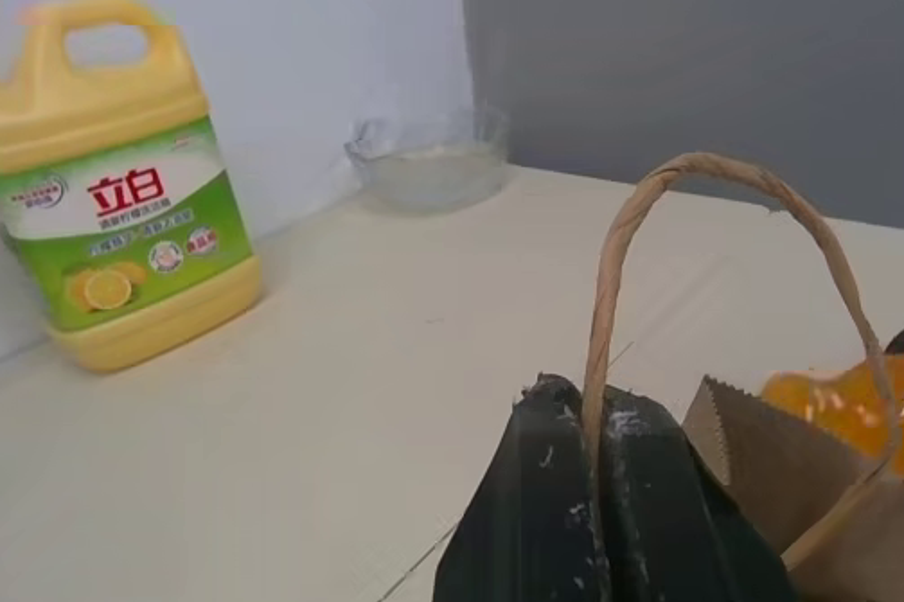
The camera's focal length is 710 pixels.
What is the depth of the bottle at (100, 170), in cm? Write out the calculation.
Real size ≈ 22.9 cm
Edges: (34, 10), (174, 345)
Size in the image = sqrt((174 - 34)^2 + (345 - 10)^2) = 363 px
Distance = focal length * real size / size in the image = 710 * 22.9 / 363 = 44.8 cm
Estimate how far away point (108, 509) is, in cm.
38.8
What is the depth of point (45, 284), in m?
0.466
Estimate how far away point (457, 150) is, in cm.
78.4
